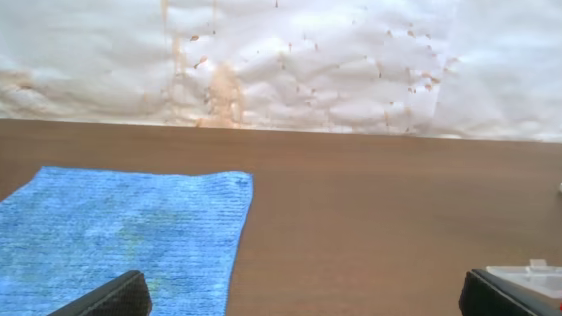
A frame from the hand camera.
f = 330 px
**Question:** Robot, is the blue cloth at (91,224) under 800 mm from your finger tips? (Y/N)
**Answer:** Y

